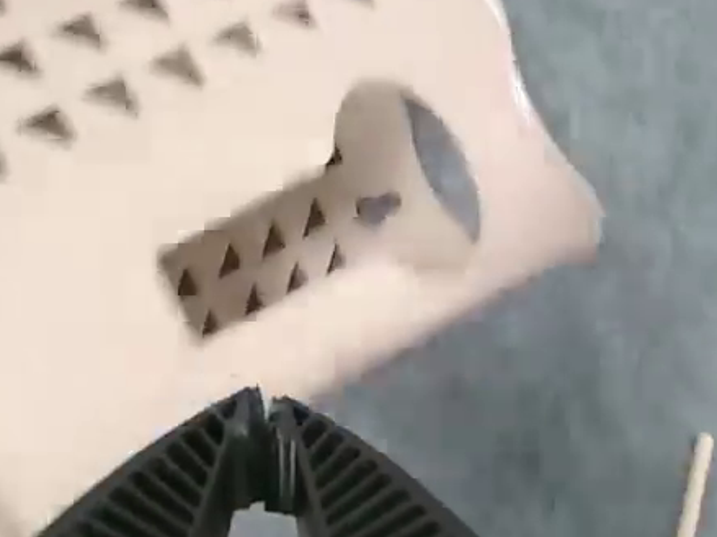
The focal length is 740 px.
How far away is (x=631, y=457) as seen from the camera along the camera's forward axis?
10.82 inches

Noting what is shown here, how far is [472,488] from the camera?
0.257 metres

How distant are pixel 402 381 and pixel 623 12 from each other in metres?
0.170

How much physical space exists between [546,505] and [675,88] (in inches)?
6.61

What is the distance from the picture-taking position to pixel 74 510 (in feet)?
0.309

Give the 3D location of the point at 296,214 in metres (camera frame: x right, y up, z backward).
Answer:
(-0.021, 0.018, -0.251)

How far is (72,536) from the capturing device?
90 millimetres

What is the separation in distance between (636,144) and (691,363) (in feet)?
0.279

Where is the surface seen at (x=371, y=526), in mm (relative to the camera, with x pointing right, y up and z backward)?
(2, -33, -96)

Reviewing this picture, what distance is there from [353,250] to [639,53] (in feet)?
0.465

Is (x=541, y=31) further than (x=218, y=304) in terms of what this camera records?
Yes

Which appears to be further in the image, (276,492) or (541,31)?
(541,31)

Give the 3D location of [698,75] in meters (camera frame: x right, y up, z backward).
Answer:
(0.133, 0.076, -0.307)

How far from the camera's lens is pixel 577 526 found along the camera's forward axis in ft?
0.871

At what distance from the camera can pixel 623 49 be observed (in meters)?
0.299

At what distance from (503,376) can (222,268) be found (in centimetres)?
10.6

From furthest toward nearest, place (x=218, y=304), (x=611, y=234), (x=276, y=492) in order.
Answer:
1. (x=611, y=234)
2. (x=218, y=304)
3. (x=276, y=492)

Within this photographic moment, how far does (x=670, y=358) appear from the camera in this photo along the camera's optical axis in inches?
11.22

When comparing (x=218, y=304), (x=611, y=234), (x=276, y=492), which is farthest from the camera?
(x=611, y=234)

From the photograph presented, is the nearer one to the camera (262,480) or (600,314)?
(262,480)

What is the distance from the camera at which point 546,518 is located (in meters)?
0.263

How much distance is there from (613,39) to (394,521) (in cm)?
25.3

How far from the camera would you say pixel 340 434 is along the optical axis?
11.7 cm
